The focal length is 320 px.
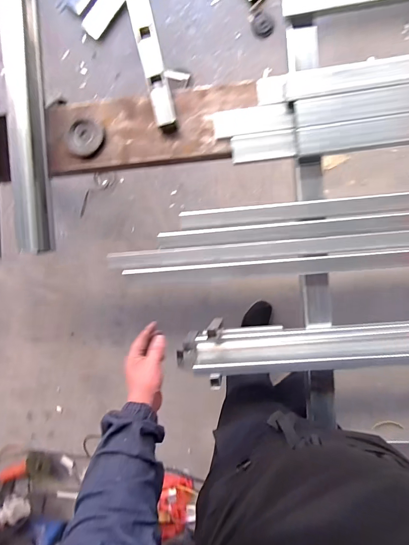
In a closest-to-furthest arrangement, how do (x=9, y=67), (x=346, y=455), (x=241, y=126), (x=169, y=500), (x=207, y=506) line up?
(x=346, y=455), (x=207, y=506), (x=241, y=126), (x=9, y=67), (x=169, y=500)

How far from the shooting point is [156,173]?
4.591 feet

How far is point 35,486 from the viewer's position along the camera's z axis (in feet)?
4.832

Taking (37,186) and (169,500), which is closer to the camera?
(37,186)

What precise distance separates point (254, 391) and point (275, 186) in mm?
866

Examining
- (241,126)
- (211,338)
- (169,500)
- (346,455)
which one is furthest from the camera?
(169,500)

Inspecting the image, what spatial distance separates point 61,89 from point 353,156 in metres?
1.401

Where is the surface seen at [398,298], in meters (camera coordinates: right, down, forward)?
(0.860, 0.113, 1.419)

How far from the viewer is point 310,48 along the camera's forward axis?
634 millimetres

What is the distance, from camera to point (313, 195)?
0.634 meters

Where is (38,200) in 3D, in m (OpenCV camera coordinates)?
(-0.356, -0.155, 0.685)

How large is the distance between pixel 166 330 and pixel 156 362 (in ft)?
3.002

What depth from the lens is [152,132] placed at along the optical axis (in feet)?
2.370

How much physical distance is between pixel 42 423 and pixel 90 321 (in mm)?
537

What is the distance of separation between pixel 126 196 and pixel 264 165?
24.27 inches

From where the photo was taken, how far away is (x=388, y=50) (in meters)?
1.392

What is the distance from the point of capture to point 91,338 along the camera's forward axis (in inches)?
58.67

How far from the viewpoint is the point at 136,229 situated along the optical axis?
1442 mm

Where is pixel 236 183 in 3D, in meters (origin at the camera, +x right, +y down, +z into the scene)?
(0.141, -0.395, 1.416)

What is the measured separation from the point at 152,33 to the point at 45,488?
182.6 cm

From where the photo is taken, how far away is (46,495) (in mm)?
1491

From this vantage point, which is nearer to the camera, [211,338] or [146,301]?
[211,338]
